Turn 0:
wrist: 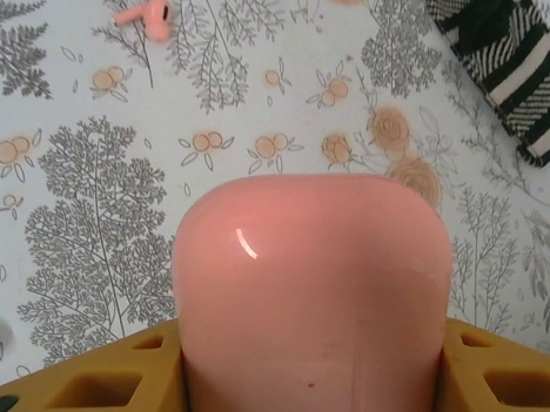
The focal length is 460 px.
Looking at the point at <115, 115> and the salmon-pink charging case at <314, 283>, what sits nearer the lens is the salmon-pink charging case at <314, 283>.
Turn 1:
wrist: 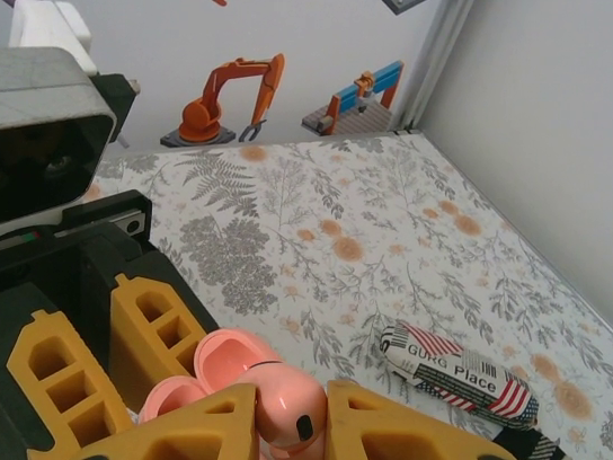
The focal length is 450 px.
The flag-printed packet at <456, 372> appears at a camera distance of 16.8 inches.
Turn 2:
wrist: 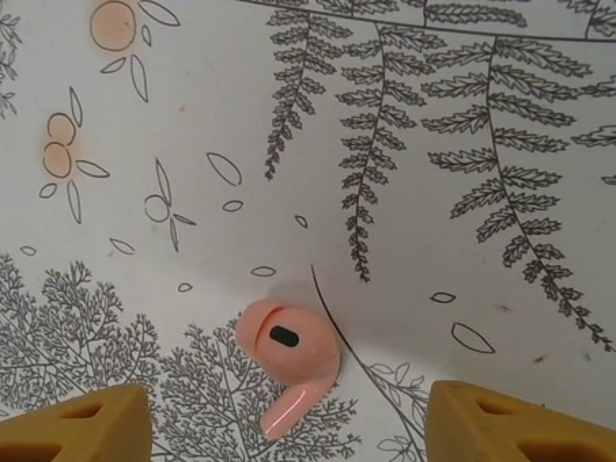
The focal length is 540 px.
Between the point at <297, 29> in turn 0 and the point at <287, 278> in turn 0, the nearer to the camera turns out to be the point at <287, 278> in turn 0.
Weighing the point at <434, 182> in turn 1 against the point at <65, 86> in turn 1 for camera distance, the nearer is the point at <65, 86> in turn 1.
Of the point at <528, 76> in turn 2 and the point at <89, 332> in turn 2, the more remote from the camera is the point at <89, 332> in turn 2.
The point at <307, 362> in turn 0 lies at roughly 2.8 inches from the camera.
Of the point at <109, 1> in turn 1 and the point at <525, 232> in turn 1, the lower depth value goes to the point at <109, 1> in turn 1.
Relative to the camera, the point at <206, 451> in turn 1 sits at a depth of 2.8 inches.
